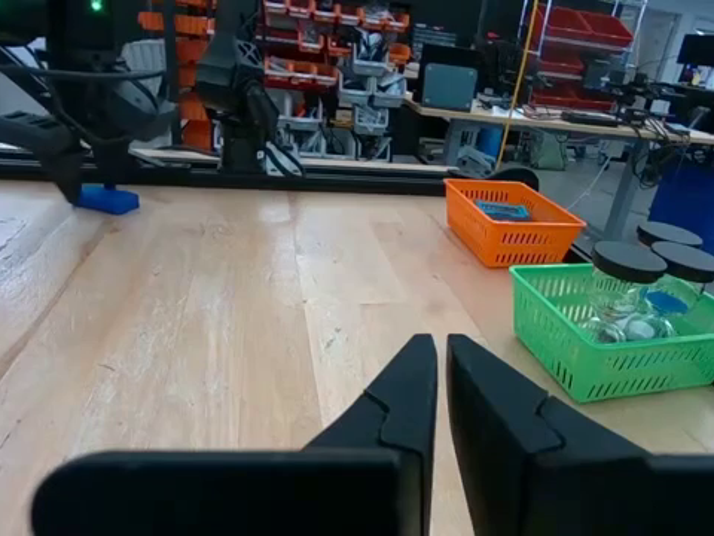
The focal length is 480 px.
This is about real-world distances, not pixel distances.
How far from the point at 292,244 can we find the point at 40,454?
0.994 ft

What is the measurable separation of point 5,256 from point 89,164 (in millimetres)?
199

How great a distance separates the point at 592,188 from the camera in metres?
3.206

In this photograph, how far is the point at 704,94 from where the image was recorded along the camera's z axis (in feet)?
10.309

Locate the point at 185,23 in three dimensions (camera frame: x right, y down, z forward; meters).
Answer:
(-0.799, -1.146, 2.322)

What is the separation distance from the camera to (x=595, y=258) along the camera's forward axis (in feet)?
0.998

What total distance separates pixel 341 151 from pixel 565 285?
2016mm

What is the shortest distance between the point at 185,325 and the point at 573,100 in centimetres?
303.6

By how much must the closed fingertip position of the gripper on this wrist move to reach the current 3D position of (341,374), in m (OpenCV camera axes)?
(-0.029, 0.054, 0.225)

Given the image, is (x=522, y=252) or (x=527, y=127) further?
(x=527, y=127)

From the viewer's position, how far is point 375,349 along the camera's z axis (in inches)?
14.29

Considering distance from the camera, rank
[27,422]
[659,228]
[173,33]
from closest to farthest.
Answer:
[27,422] → [659,228] → [173,33]

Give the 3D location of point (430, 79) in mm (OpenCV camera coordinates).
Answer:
(321, -813, 2074)

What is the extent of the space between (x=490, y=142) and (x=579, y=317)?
10.495 feet

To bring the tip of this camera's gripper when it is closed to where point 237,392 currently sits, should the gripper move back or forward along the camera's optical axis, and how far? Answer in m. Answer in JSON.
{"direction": "forward", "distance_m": 0.204}

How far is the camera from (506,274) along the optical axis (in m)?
0.493

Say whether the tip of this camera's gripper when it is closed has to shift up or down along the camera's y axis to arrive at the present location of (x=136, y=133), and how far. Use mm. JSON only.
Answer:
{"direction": "up", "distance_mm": 154}

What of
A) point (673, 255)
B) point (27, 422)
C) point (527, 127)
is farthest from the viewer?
point (527, 127)

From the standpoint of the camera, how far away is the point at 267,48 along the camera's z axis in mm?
2167

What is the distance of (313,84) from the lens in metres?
2.188

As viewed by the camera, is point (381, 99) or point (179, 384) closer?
point (179, 384)

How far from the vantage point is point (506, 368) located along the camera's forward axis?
8.5 centimetres

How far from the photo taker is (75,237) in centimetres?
49.9

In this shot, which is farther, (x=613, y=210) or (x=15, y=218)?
(x=613, y=210)

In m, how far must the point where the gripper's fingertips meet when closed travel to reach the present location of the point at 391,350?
0.258

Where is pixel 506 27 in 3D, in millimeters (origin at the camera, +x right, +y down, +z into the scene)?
(1064, -1707, 3362)

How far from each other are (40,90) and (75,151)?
60 millimetres
